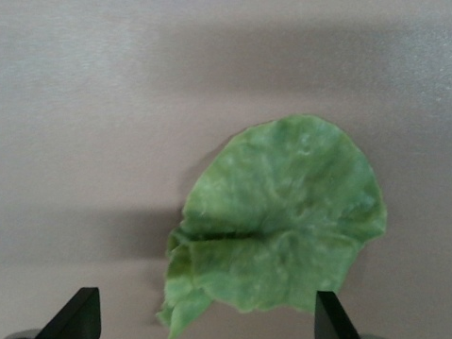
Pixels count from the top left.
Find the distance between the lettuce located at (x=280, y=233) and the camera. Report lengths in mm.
206 millimeters

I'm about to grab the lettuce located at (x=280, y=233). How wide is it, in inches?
4.8 inches

